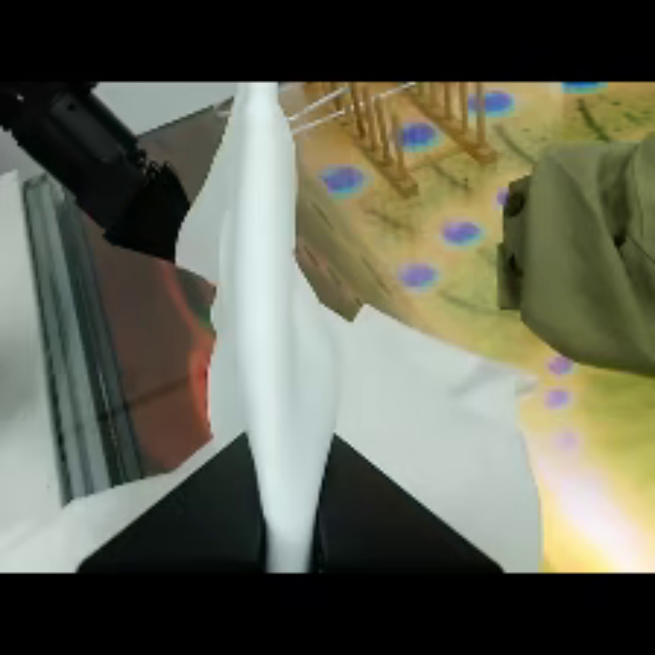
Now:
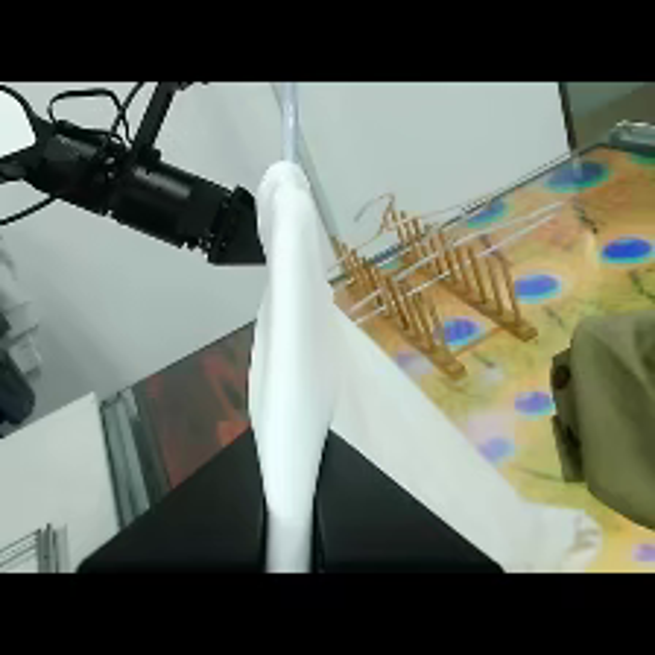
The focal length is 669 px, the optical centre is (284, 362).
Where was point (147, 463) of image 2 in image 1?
[73, 253]
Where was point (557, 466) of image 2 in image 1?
[493, 293]
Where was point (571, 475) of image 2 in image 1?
[507, 303]
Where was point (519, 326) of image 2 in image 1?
[480, 147]
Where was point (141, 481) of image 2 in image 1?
[66, 270]
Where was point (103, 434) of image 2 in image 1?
[25, 217]
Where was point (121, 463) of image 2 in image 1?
[44, 250]
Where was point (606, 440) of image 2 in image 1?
[549, 272]
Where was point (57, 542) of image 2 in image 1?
out of view
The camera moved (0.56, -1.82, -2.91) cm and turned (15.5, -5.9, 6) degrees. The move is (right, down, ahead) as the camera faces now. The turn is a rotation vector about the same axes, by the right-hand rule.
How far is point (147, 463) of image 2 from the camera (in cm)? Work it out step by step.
Match in image 1: (73, 253)
Lens distortion: small
Corrected for the turn = (73, 253) rotated by (-15.5, 5.9, -6) degrees = (147, 454)
Shift in y = 454 − 463 = -9 px, too small to triangulate
Depth by eye ≈ 98.5 cm
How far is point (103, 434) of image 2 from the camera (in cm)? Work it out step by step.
Match in image 1: (25, 217)
Lens distortion: small
Corrected for the turn = (25, 217) rotated by (-15.5, 5.9, -6) degrees = (101, 425)
Shift in y = 425 − 434 = -9 px, too small to triangulate
Depth by eye ≈ 110.3 cm
